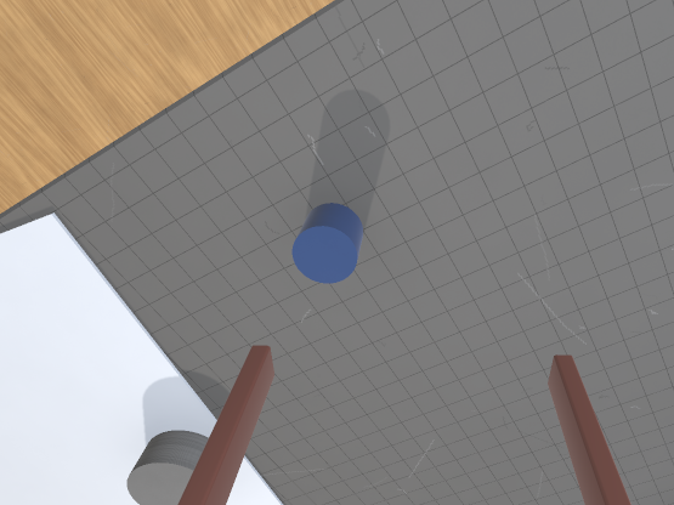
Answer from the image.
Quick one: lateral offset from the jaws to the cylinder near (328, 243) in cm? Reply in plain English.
3.8 cm to the left to line up with the cylinder near (328, 243).
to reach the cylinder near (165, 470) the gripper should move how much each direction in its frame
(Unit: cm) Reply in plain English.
Shift 15.0 cm to the left, 15.2 cm down and 7.4 cm forward.
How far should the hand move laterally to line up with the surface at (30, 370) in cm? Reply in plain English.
Around 22.8 cm to the left.
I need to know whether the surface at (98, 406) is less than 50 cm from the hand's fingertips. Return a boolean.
True
